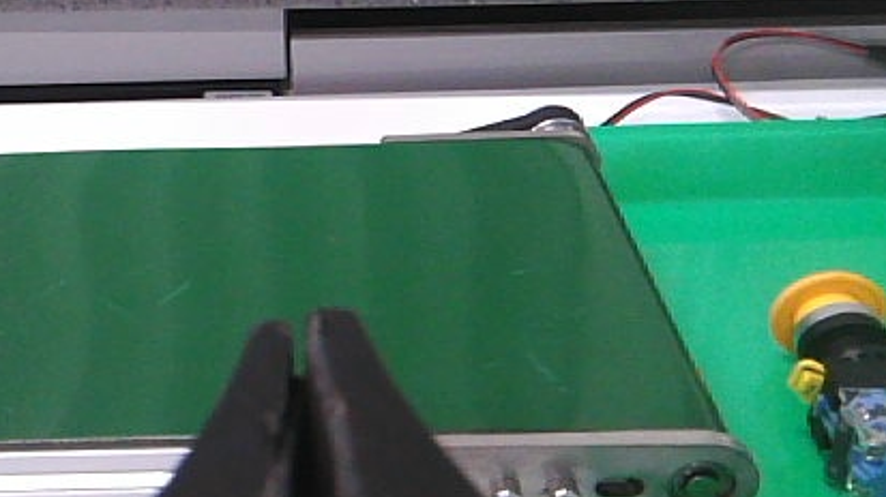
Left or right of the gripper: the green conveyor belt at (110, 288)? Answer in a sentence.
Horizontally, the green conveyor belt at (110, 288) is offset from the gripper to the left.

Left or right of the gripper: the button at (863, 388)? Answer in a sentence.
Horizontally, the button at (863, 388) is offset from the gripper to the right.

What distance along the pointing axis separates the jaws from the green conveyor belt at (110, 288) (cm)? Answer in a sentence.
The remaining forward travel before the fingers are even with the green conveyor belt at (110, 288) is 18.2cm.

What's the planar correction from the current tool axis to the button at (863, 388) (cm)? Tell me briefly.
It's 16.7cm right and 12.0cm down in the gripper's frame.

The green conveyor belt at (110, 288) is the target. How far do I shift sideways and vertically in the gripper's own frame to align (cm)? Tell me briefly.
You'd move 6.0cm left and 9.2cm down.

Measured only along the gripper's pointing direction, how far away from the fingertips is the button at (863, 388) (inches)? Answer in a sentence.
The button at (863, 388) lies ahead of the gripper tips, along the gripper axis, by 6.9in.

